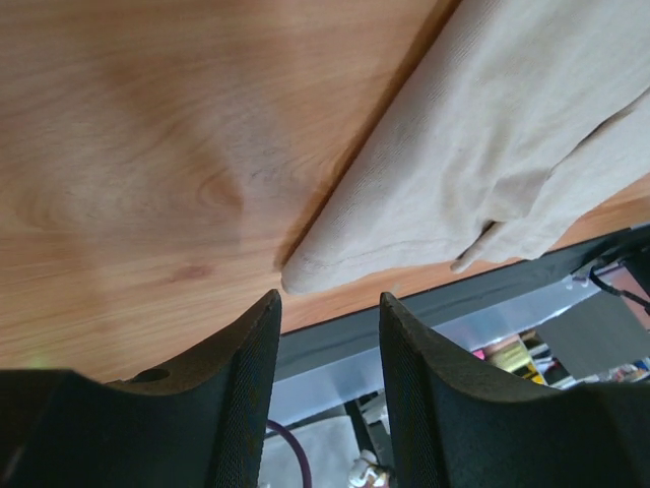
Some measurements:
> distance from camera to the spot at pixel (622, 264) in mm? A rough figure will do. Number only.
482
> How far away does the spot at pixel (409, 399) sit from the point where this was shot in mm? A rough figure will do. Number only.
89
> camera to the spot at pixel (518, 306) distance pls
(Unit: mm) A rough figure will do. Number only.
548
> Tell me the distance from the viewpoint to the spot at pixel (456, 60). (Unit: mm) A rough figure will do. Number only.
110
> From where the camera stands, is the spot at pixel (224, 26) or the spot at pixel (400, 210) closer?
spot at pixel (224, 26)
